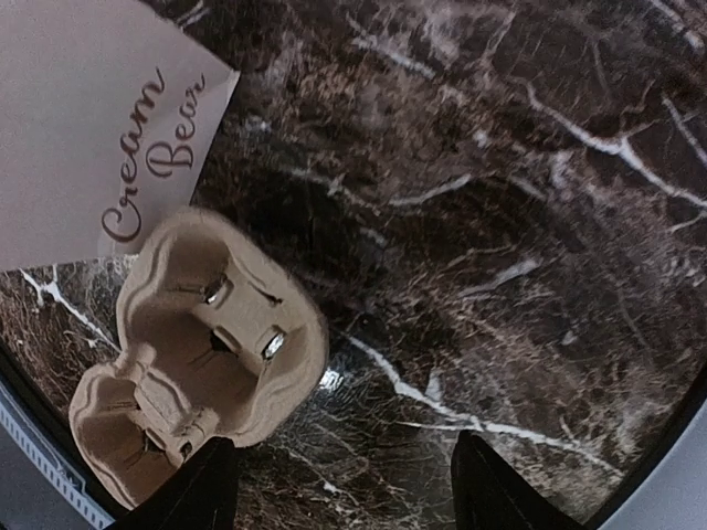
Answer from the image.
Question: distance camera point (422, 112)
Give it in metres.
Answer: Approx. 0.174 metres.

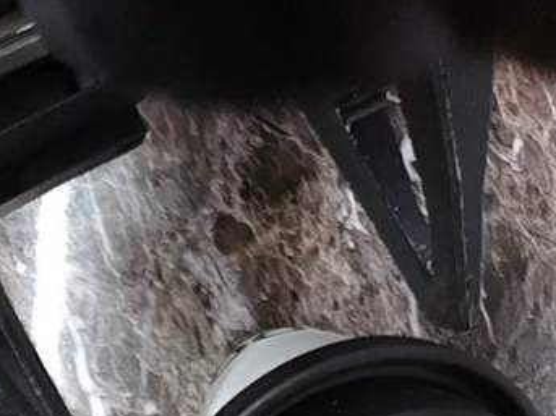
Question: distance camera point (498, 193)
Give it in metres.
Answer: Approx. 0.236 metres.

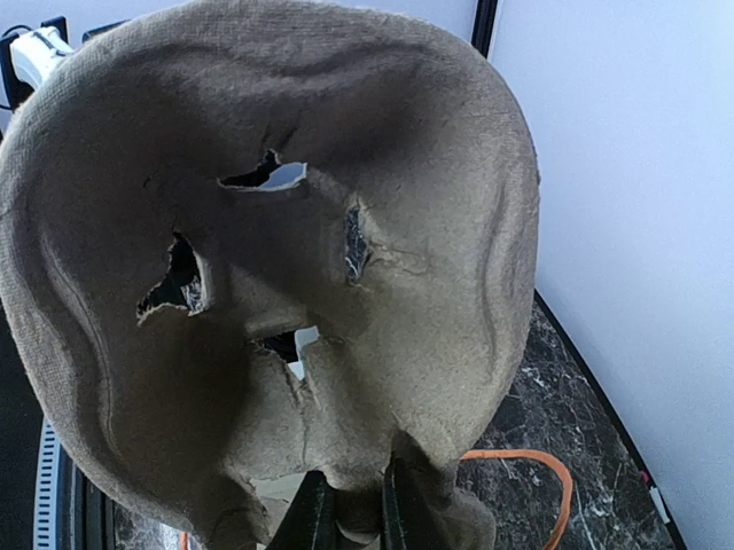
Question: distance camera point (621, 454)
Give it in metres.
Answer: Approx. 0.446 metres.

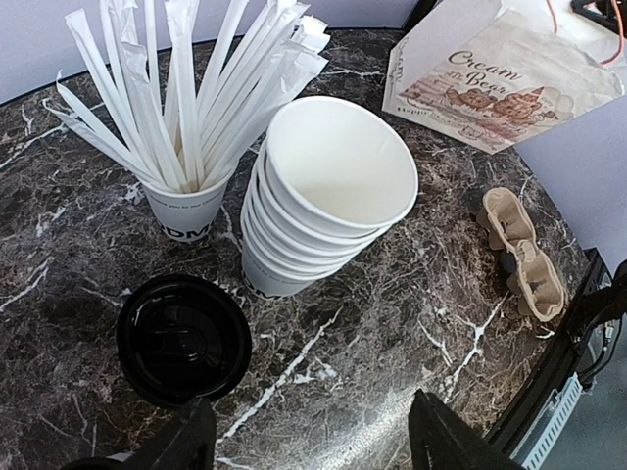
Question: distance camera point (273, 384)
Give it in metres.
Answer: Approx. 0.294 metres.

